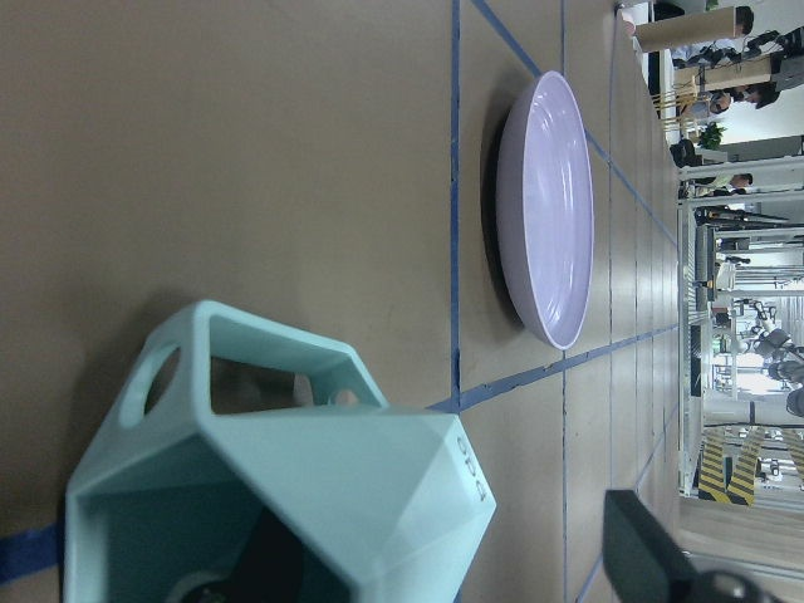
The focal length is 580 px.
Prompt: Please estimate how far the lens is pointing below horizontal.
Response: 29 degrees

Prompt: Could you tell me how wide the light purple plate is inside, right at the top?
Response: 195 mm

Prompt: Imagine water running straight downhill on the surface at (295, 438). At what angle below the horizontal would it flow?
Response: 54 degrees

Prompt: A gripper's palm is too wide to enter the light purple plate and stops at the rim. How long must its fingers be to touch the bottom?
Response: 22 mm

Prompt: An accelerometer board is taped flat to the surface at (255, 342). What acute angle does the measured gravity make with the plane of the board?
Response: 25 degrees

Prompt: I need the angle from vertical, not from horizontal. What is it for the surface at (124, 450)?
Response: 9 degrees

